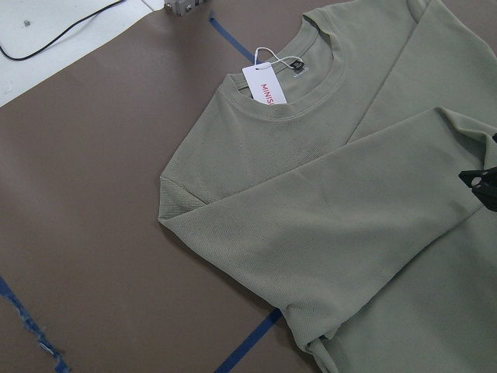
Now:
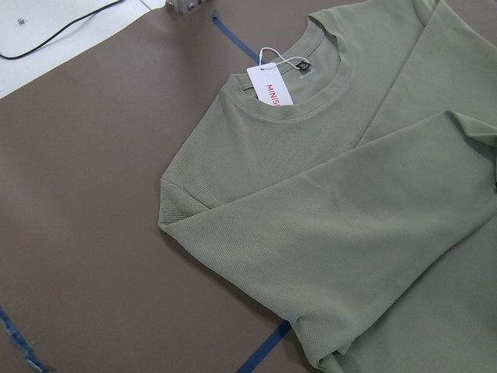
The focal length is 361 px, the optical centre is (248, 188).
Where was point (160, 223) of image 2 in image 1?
[160, 218]
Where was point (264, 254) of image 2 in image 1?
[257, 246]
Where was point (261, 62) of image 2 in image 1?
[256, 62]
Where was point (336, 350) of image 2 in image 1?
[323, 335]
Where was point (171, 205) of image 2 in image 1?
[170, 201]
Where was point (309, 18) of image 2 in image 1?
[303, 17]
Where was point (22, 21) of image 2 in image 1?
[28, 22]
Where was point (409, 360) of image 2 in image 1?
[392, 345]
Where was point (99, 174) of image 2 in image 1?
[103, 172]
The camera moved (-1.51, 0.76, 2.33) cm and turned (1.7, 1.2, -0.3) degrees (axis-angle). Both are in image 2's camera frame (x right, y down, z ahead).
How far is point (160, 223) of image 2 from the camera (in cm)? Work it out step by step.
Match in image 1: (160, 218)
Lens distortion: small
With the camera's turn undone = (160, 218) rotated by (-1.7, -1.2, 0.3) degrees = (151, 229)
Parallax in x = 151 - 160 = -9 px, too small to triangulate
Estimated depth ≈ 37.5 cm
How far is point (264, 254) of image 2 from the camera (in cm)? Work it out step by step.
Match in image 1: (257, 246)
Lens distortion: small
With the camera's turn undone = (257, 246) rotated by (-1.7, -1.2, 0.3) degrees = (249, 257)
Parallax in x = 249 - 264 = -15 px
Pixels from centre = 249 - 248 = 1 px
Depth = (focal length × move right - pixels from centre × move ahead) / parallax = (361 × (-1.51) - 1 × 2.33) / (-15) = (-545.11 - 2.33) / (-15) = -547.44 / (-15) = 36.5 cm
